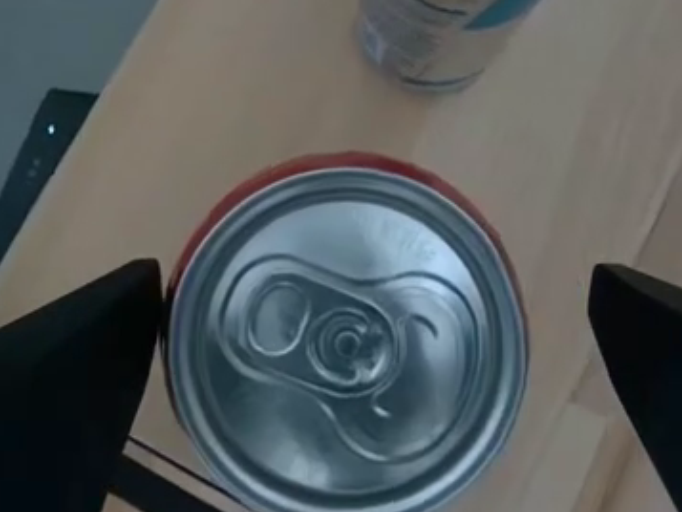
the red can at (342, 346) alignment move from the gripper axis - left by 9mm / down by 2mm
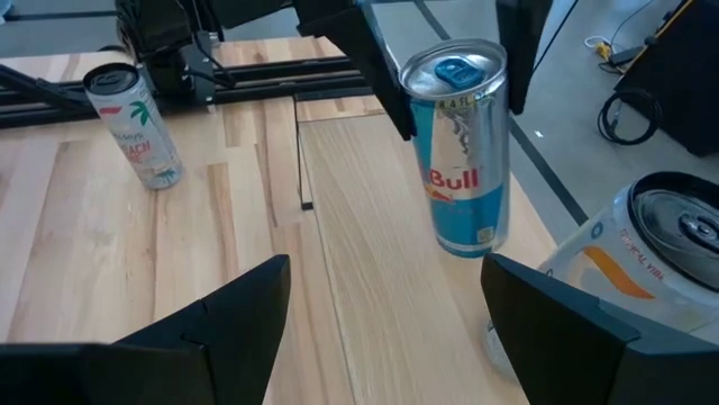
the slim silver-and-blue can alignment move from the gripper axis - right by 44mm / up by 15mm
